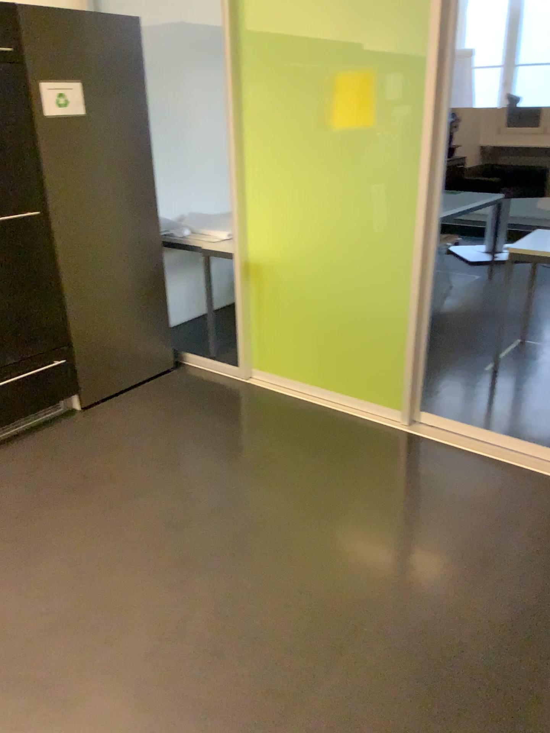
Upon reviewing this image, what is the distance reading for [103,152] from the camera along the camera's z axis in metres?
3.01

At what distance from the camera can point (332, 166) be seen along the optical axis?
9.20 ft

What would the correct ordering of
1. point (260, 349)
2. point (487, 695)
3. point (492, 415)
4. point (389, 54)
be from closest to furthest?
point (487, 695) < point (389, 54) < point (492, 415) < point (260, 349)

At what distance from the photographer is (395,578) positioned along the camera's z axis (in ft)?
6.64

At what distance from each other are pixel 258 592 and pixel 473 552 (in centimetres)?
77

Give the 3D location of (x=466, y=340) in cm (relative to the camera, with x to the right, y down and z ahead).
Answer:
(128, -12, 401)

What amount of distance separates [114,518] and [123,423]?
31.4 inches

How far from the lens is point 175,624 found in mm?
1862

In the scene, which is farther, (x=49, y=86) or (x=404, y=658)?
(x=49, y=86)

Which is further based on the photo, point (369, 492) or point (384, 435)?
point (384, 435)

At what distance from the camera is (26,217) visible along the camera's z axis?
2.74 meters

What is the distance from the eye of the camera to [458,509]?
2365 millimetres

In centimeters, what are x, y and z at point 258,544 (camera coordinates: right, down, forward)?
(-6, 67, 221)

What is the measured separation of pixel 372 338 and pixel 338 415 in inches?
17.5

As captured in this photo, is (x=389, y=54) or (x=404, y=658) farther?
(x=389, y=54)

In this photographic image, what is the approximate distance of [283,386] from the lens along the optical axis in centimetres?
339

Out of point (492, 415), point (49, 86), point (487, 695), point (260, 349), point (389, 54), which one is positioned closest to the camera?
point (487, 695)

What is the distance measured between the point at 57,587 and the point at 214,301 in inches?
83.8

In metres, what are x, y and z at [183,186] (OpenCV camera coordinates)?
(-0.66, -1.25, 4.40)

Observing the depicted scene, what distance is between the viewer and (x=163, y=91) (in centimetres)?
408

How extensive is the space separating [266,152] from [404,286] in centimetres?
97

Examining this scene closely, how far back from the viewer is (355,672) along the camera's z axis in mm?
1694

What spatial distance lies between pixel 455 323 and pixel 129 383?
2322 millimetres
